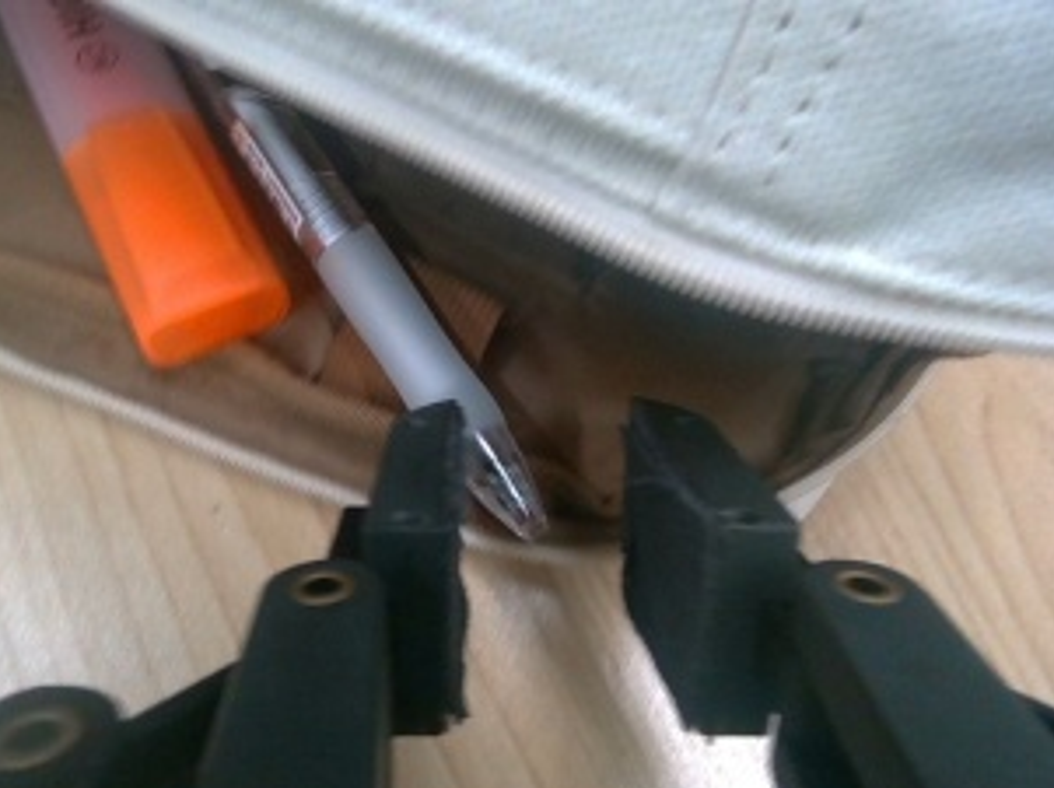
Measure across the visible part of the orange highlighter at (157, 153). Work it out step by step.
Real size ~ 2.3 cm
Opposite edges: (76, 188), (204, 133)
Apparent size = sqrt((204 - 76)**2 + (188 - 133)**2) = 139 px
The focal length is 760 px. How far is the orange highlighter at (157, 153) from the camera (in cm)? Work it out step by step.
Depth = focal length * real size / apparent size = 760 * 2.3 / 139 = 12.6 cm
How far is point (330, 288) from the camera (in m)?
0.129
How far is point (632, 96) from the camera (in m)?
0.069
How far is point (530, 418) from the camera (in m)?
0.132
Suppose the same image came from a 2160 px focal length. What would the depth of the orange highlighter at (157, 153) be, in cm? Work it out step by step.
Depth = focal length * real size / apparent size = 2160 * 2.3 / 139 = 35.7 cm
